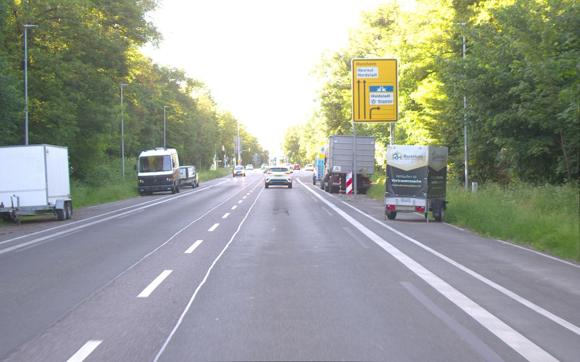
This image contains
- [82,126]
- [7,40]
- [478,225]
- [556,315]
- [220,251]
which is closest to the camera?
[556,315]

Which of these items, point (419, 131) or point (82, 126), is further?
point (419, 131)

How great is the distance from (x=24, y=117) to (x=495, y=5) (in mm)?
24208

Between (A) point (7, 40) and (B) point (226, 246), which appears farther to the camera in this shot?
(A) point (7, 40)

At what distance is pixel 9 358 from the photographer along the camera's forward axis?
841 cm

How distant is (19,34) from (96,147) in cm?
1905

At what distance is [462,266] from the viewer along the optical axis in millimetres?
16237

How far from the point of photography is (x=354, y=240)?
21.6m

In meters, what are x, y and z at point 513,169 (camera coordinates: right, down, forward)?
(10.84, -0.35, 49.78)

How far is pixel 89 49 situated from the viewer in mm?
60276

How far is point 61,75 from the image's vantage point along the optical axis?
56520mm

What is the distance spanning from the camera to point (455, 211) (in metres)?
30.7

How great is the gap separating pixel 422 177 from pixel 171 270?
14601 millimetres

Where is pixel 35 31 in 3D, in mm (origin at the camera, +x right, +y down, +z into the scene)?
(-14694, -8437, 60275)

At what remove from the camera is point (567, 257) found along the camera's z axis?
18.0 meters

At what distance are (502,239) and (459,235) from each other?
4.24 ft

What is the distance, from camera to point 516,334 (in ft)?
31.8

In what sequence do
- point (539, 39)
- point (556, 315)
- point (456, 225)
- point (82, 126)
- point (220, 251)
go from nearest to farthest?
point (556, 315) < point (220, 251) < point (456, 225) < point (539, 39) < point (82, 126)

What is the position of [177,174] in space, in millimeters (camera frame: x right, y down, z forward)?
(-6464, -185, 60328)

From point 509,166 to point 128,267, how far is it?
119ft

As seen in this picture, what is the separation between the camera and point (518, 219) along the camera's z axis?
81.8ft

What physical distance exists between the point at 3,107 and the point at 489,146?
22861 mm

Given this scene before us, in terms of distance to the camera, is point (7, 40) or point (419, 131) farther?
point (419, 131)
